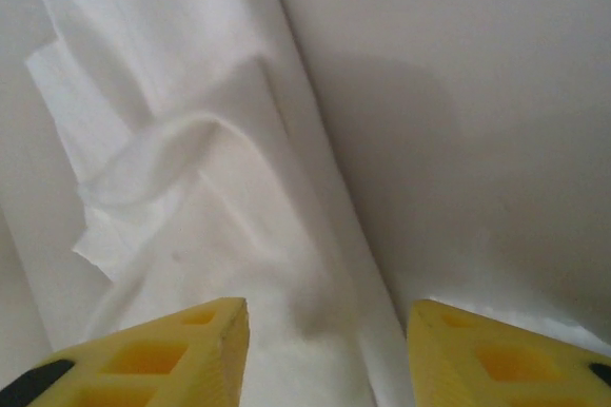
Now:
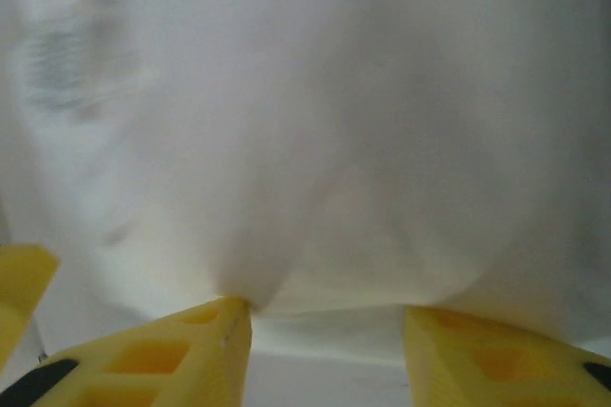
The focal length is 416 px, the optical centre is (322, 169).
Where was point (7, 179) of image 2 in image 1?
[17, 217]
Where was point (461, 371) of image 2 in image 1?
on the gripper
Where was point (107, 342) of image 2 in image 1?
on the gripper
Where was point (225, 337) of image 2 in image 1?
on the gripper
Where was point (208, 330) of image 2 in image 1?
on the gripper
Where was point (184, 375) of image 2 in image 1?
on the gripper
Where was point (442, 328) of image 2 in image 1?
on the gripper
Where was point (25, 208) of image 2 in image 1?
[34, 243]
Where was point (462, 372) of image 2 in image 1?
on the gripper
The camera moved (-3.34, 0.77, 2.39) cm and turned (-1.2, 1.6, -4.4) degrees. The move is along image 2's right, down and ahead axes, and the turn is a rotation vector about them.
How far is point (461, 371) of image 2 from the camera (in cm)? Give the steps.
Match in image 1: it moves with the camera, so can't triangulate
Estimated depth ≈ 6.3 cm
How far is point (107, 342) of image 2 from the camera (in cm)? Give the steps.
Match in image 1: it moves with the camera, so can't triangulate
Estimated depth ≈ 7.0 cm
